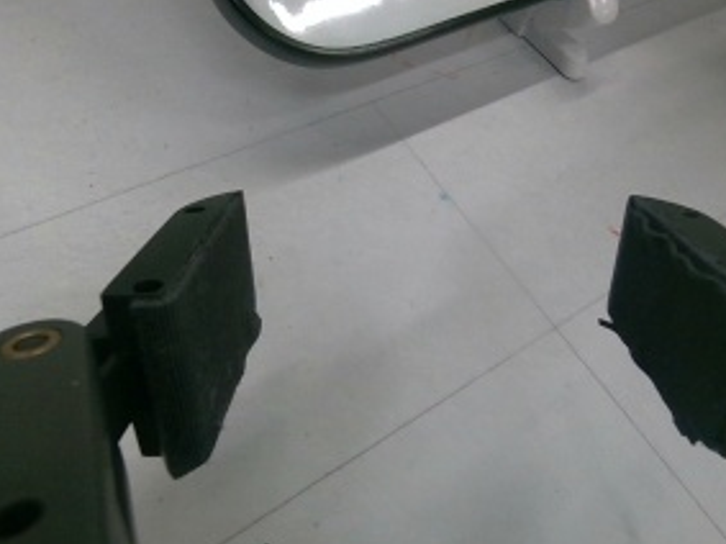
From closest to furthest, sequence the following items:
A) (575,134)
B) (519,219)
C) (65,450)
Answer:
(65,450)
(519,219)
(575,134)

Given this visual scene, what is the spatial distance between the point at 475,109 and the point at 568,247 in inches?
2.29

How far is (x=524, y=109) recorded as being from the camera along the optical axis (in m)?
0.19

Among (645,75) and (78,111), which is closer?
(78,111)

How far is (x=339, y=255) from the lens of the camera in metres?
0.15

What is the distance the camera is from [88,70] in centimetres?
17.8

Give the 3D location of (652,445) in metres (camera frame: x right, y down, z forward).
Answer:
(0.072, 0.043, 0.132)

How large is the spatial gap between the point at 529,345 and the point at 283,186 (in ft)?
0.27

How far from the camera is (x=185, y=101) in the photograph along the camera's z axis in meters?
0.18

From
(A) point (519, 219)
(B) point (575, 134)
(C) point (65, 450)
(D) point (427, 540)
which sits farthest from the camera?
(B) point (575, 134)

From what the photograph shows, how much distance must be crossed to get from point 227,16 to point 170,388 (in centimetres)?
9.9

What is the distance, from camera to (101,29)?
0.19m

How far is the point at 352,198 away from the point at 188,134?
0.173 ft

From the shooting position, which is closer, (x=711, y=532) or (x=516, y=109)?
(x=711, y=532)

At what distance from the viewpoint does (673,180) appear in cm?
17.8

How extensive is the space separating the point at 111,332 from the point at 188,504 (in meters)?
0.06

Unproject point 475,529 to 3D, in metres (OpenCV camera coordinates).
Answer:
(0.025, 0.057, 0.119)

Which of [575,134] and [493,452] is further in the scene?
[575,134]

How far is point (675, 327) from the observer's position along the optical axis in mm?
85

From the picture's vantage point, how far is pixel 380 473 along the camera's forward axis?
0.12m

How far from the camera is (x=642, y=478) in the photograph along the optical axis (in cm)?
12.8

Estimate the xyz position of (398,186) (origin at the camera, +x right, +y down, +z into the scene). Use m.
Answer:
(0.011, -0.025, 0.166)

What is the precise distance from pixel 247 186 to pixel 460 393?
8.2 centimetres
